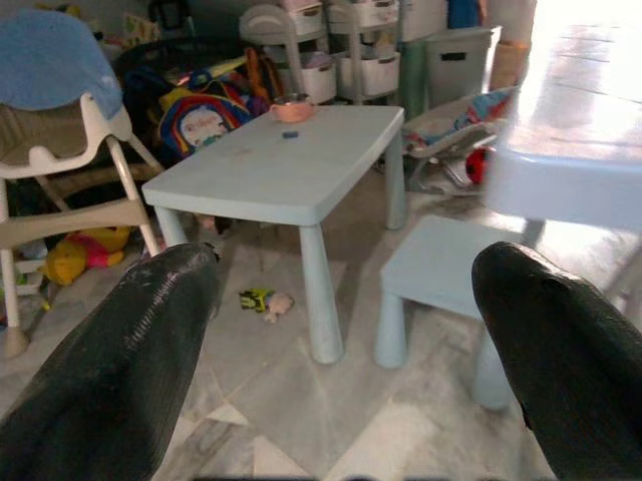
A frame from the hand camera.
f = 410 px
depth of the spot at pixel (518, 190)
It's roughly 0.267 metres from the lens.
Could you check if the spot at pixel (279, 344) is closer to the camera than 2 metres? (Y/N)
Y
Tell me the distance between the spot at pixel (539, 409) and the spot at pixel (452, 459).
It comes to 0.833 metres.
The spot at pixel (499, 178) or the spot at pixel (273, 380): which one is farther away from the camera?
The spot at pixel (273, 380), I'd say.
